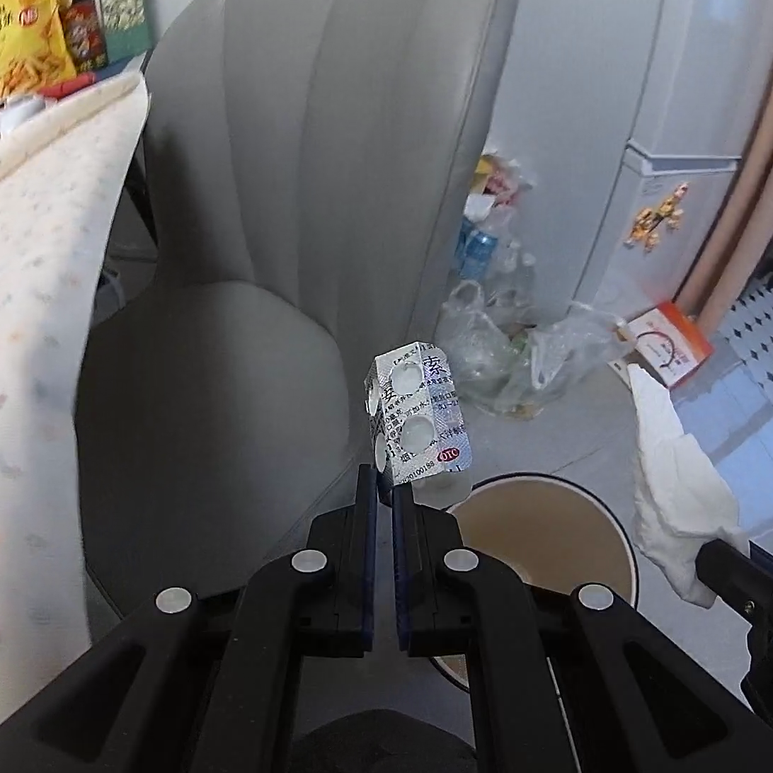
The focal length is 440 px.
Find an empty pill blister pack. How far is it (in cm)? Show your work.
Location: (419, 415)
Edges: (370, 421), (459, 403)
Size in pixels = √((459 - 370)² + (421 - 403)²) = 91 px
True size ≈ 2.7 cm
Depth = focal length · true size / size in pixels = 440 · 2.7 / 91 = 13.1 cm
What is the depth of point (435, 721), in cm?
57.6
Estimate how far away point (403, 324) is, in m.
0.325
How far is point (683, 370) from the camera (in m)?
0.895
